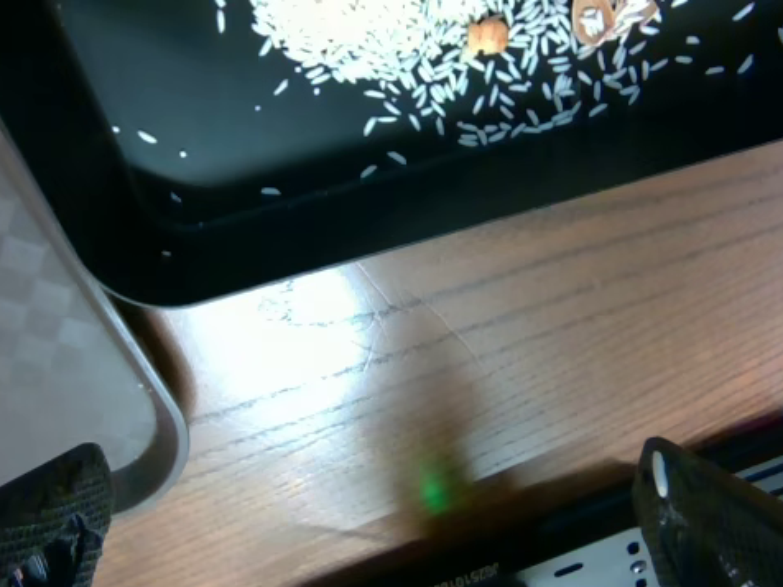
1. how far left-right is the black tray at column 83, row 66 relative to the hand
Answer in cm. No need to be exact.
9 centimetres left
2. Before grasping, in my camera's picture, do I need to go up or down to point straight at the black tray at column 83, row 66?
Up
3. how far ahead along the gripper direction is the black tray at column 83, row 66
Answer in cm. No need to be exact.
Around 10 centimetres
